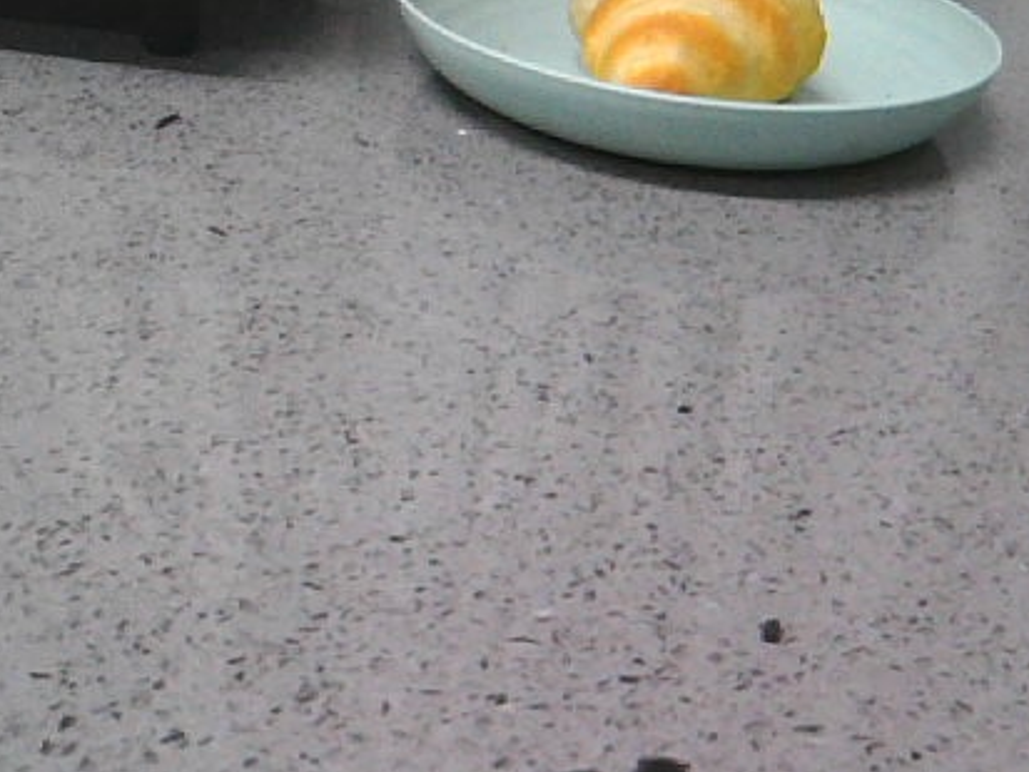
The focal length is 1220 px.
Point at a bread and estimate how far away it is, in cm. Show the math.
Position in the image: (726, 28)
Opposite edges: (574, 28), (825, 28)
Apparent size = 825 - 574 = 251 px
Physical size ≈ 8.1 cm
Depth = focal length × physical size / apparent size = 1220 × 8.1 / 251 = 39.4 cm
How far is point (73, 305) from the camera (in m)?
0.263
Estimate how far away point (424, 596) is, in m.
0.202
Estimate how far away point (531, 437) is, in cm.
24.3
